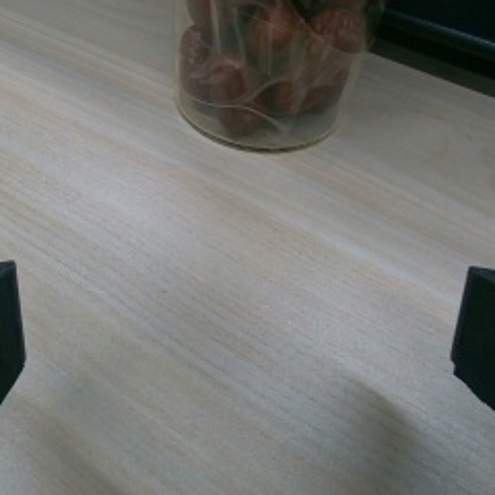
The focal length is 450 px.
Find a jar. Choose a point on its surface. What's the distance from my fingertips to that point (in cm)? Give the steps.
Where the fingertips would meet: at (231, 273), depth: about 11.2 cm
Jar: at (271, 52), depth: about 12.7 cm
Forward = object depth - fingertip depth = 12.7 - 11.2 = 1.5 cm
Right of the fingertips: about 1.3 cm
Down from the fingertips: about -6.2 cm
Distance = sqrt(forward^2 + right^2 + down^2) = sqrt(1.5^2 + 1.3^2 + (-6.2)^2) = 6.5 cm
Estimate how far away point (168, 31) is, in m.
0.195
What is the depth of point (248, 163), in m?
0.151
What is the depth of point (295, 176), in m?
0.148
